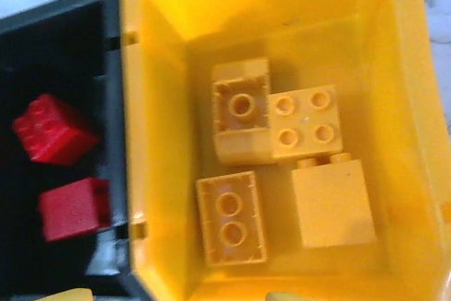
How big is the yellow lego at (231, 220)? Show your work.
Real size ≈ 4.7 cm
Edge pixels: (225, 175), (237, 263)
Apparent size = √((237 − 225)² + (263 − 175)²) = 89 px
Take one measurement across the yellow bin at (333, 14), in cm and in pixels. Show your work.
Real size ≈ 12.0 cm
Edge pixels: (127, 150), (448, 137)
Apparent size = √((448 − 127)² + (150 − 137)²) = 321 px
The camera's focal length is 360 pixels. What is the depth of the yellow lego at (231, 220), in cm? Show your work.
Depth = focal length × real size / apparent size = 360 × 4.7 / 89 = 19.0 cm
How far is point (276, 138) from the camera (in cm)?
17.5
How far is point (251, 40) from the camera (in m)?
0.225
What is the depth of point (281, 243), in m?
0.204
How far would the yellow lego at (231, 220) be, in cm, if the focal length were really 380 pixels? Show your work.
Depth = focal length × real size / apparent size = 380 × 4.7 / 89 = 20.1 cm
